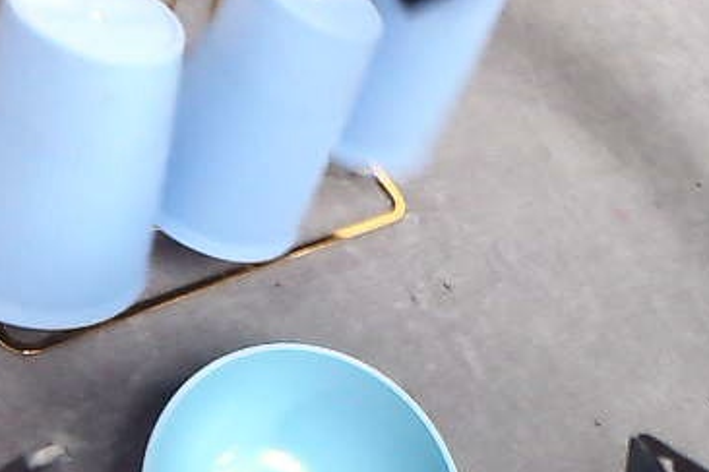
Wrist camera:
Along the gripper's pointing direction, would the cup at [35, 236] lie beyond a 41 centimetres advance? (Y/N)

N

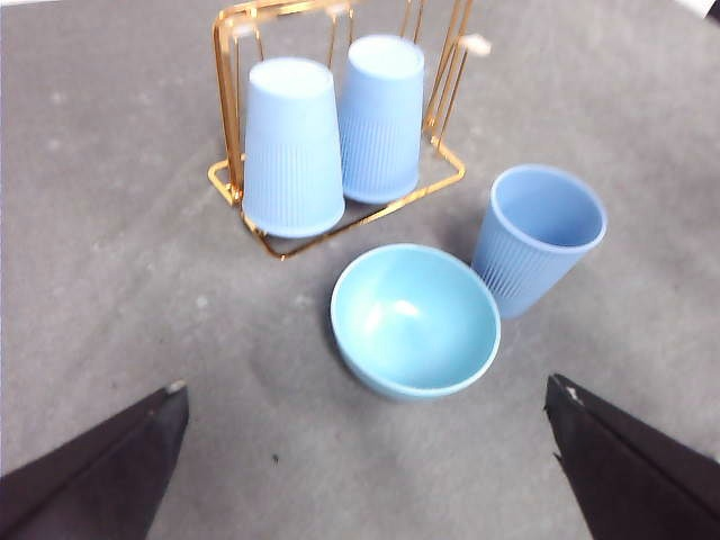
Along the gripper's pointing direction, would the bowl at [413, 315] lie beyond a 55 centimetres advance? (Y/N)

N

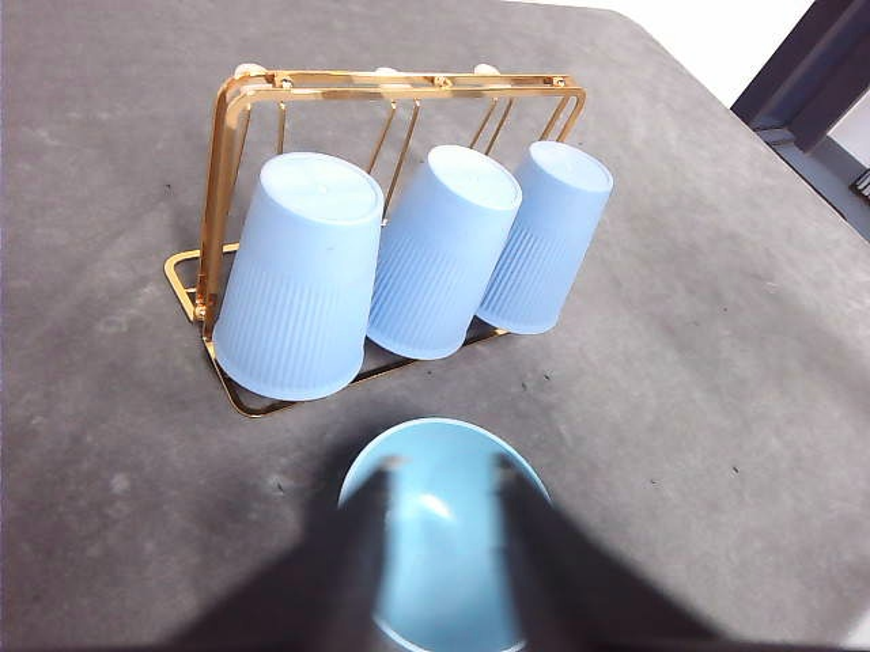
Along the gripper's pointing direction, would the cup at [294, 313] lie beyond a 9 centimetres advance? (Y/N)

Y

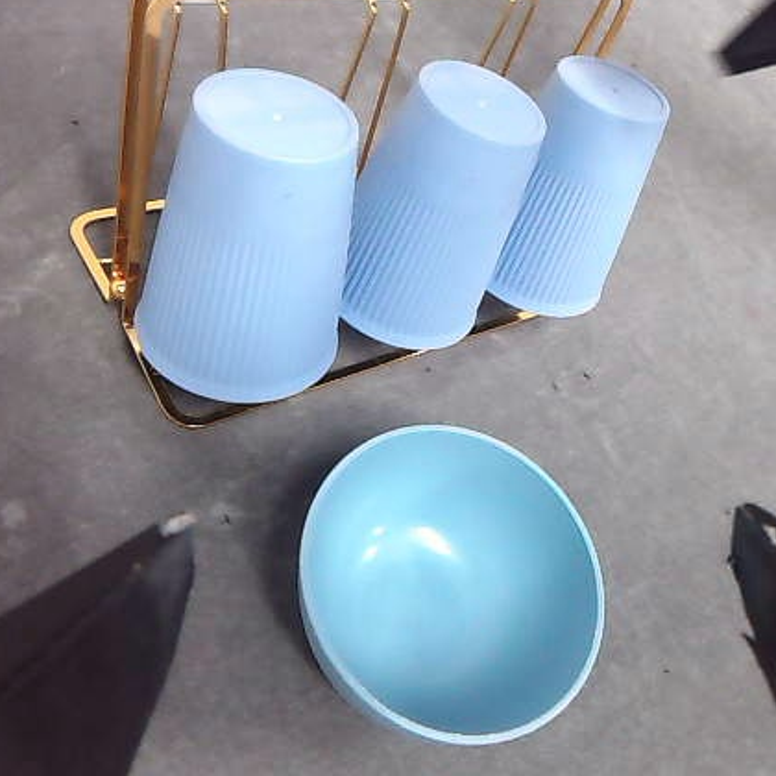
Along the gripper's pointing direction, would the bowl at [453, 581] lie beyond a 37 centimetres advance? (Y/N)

N

